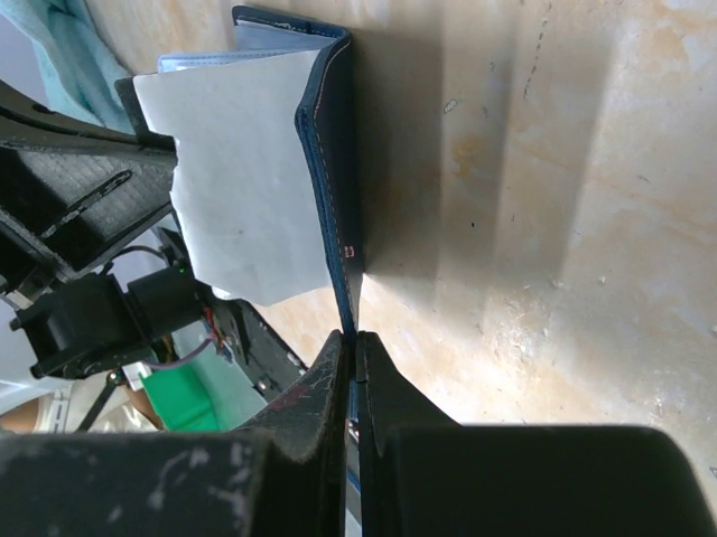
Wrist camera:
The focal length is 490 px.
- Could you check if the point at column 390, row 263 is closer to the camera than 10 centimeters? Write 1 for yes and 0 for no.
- 0
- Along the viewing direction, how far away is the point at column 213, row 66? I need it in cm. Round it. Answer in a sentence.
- The camera is 17 centimeters from the point at column 213, row 66.
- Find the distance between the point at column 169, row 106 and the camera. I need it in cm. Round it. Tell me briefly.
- 18 centimeters from the camera.
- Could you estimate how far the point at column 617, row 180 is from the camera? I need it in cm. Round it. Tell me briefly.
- 11 centimeters.
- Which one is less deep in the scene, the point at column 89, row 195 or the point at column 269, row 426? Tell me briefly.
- The point at column 269, row 426 is closest.
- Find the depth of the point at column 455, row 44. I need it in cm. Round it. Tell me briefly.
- 13 centimeters from the camera.
